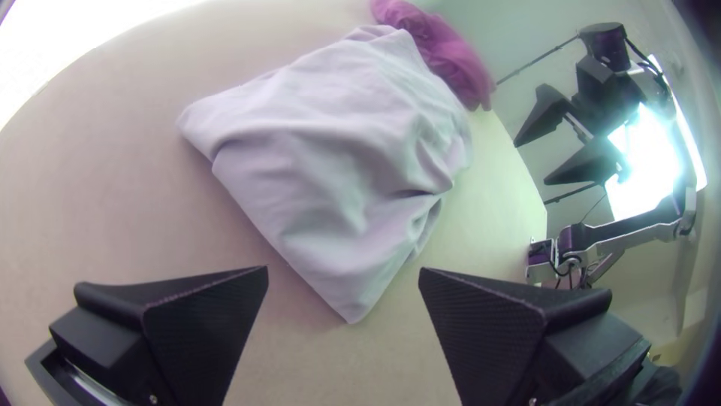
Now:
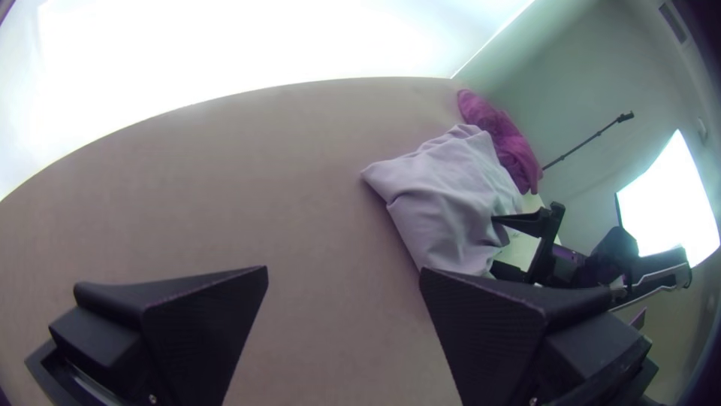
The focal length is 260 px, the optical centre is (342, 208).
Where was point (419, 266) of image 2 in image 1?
[282, 256]
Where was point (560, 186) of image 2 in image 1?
[519, 101]
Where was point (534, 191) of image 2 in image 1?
[486, 106]
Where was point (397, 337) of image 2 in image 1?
[270, 366]
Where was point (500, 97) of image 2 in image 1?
[440, 13]
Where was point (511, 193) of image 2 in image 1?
[448, 109]
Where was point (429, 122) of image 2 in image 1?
[319, 31]
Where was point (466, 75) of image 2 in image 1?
out of view
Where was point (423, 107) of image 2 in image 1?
[311, 15]
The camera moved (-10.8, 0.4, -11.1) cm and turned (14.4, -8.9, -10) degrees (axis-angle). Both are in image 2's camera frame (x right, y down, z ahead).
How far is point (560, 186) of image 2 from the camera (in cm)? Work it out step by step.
In image 1: (519, 101)
Lens distortion: too large to triangulate
Depth by eye: about 138.4 cm
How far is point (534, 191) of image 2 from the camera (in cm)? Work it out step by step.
In image 1: (486, 106)
Lens distortion: too large to triangulate
Depth by eye: about 50.9 cm
